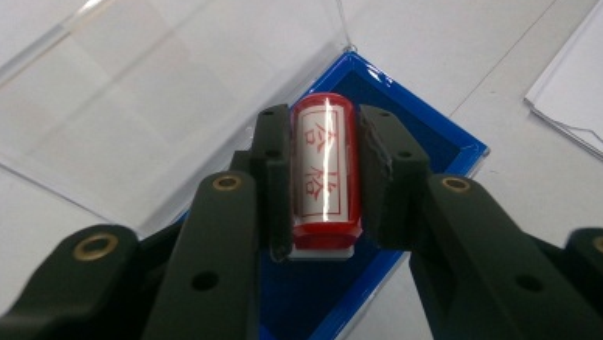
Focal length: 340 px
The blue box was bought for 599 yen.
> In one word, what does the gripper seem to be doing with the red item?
Grasping
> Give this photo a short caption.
Gripper holding a small red cylinder
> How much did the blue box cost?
599 yen
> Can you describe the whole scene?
A dark gripper holds a small, shiny red cylinder with a pale label bearing red characters. Behind it is a blue tray or box next to a clear plastic lid, all on a white surface. Part of what looks like a stack of white paper shows at the right edge.
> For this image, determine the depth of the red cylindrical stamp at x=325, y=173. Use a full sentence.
The range from the camera to the red cylindrical stamp at x=325, y=173 is 10.2 cm.
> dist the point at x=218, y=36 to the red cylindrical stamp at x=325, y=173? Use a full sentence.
Going straight from the point at x=218, y=36 to the red cylindrical stamp at x=325, y=173 covers 13.7 cm.
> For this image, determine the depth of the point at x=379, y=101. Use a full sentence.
The camera is separated from the point at x=379, y=101 by 16.5 cm.
